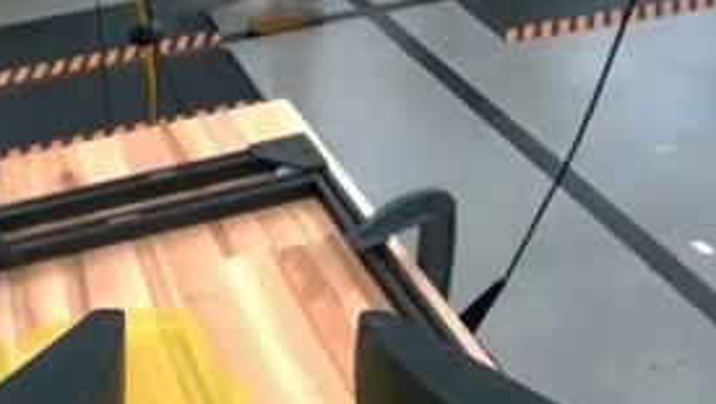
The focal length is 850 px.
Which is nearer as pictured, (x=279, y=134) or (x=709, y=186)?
(x=279, y=134)

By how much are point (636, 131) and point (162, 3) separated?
5.651 feet

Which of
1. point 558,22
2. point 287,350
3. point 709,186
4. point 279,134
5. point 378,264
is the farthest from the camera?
point 558,22

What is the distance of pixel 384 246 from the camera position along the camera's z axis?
2.399ft

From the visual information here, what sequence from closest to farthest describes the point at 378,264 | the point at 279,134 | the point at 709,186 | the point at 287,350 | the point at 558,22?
1. the point at 287,350
2. the point at 378,264
3. the point at 279,134
4. the point at 709,186
5. the point at 558,22

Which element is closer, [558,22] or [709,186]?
[709,186]

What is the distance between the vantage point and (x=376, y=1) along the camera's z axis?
10.398ft

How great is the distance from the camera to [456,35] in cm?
295.0

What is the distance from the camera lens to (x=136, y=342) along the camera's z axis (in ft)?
2.11

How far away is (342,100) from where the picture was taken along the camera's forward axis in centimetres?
259.6

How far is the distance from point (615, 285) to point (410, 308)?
1394mm

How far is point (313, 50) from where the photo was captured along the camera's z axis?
112.82 inches

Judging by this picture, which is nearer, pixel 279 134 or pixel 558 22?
pixel 279 134

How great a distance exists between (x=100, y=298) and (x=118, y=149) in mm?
231

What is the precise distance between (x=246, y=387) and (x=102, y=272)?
0.591 feet

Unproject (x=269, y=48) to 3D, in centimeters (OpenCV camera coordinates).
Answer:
(-30.8, -52.3, 288.3)

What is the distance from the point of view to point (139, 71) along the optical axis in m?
2.65

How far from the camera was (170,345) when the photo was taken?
2.109 feet

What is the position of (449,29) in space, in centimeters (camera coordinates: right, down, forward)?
(29.0, -58.1, 298.6)

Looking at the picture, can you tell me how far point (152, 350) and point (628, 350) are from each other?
137.4cm

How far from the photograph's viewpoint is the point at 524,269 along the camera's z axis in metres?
2.01

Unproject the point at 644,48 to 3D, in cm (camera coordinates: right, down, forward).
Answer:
(86.4, -48.0, 287.8)

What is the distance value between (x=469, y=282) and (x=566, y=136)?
2.226 ft
